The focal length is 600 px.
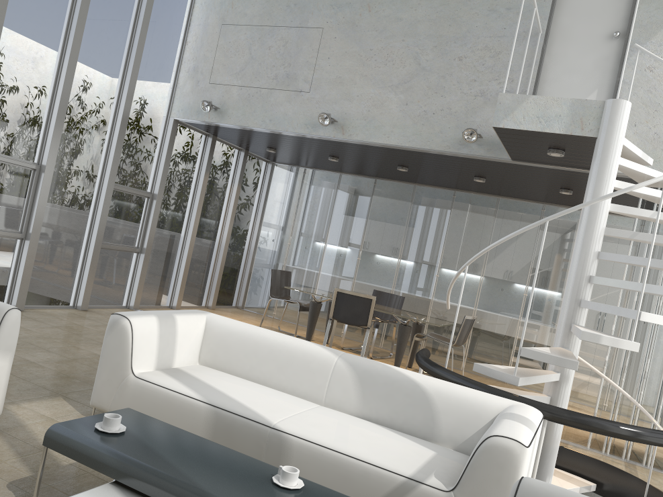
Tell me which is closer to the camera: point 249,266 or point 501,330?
point 501,330

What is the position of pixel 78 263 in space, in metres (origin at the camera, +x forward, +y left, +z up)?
(7.30, 3.10, -0.19)

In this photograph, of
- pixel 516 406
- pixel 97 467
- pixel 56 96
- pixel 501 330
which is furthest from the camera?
pixel 501 330

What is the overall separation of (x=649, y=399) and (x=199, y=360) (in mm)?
4433

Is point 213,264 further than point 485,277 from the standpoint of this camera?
Yes

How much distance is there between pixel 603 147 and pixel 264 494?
383cm

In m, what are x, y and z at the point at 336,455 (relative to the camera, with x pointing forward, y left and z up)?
(3.07, -0.02, -1.07)

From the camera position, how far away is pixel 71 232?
280 inches

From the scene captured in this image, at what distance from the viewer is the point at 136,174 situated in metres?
7.88

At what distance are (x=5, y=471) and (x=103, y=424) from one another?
71 centimetres

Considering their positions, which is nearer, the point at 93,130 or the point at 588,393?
the point at 93,130

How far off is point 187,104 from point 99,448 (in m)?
6.39

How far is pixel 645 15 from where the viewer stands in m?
5.88

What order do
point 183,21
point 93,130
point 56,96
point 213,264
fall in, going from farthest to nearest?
point 213,264, point 183,21, point 93,130, point 56,96

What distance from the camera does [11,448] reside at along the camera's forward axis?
3118 mm

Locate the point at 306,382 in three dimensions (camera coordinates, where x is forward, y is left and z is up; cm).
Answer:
(392, 16, -88)

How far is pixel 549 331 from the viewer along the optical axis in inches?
337

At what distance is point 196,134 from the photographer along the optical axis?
881 cm

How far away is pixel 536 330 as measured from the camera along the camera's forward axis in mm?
8618

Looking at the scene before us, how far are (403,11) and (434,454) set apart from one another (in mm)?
5334

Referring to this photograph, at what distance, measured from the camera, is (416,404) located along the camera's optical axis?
3.62 metres

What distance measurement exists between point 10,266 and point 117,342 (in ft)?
11.6

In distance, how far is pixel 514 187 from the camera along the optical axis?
795 cm
